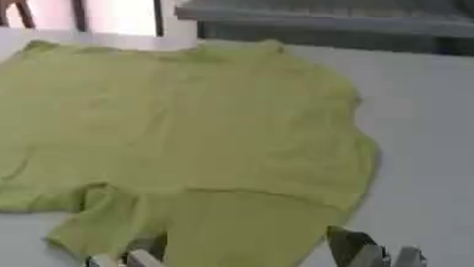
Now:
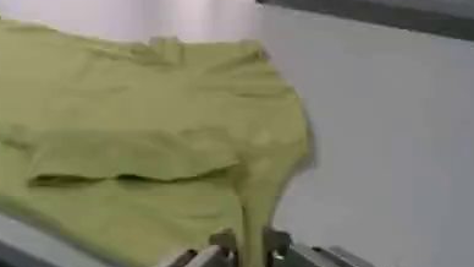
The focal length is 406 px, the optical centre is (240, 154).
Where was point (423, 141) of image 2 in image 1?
[416, 149]
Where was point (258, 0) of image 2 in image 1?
[200, 36]
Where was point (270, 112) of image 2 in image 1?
[266, 142]
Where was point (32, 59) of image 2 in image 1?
[0, 120]
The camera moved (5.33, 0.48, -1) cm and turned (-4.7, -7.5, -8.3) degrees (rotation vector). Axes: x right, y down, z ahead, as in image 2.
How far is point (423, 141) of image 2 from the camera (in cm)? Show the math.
Match in image 1: (416, 149)
Lens distortion: small
Corrected for the turn = (416, 149) rotated by (4.7, 7.5, 8.3) degrees = (485, 146)
Shift in x = 485 − 423 = 62 px
Pixels from centre = 485 − 240 = 245 px
Depth = (focal length × move right − pixels from centre × move ahead) / shift = (406 × 5.33 − 245 × (-1)) / 62 = (2163.98 − (-245)) / 62 = 2408.98 / 62 = 38.9 cm
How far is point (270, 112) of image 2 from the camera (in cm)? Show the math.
Match in image 1: (266, 142)
Lens distortion: small
Corrected for the turn = (266, 142) rotated by (4.7, 7.5, 8.3) degrees = (324, 116)
Shift in x = 324 − 270 = 54 px
Pixels from centre = 324 − 240 = 84 px
Depth = (focal length × move right − pixels from centre × move ahead) / shift = (406 × 5.33 − 84 × (-1)) / 54 = (2163.98 − (-84)) / 54 = 2247.98 / 54 = 41.6 cm
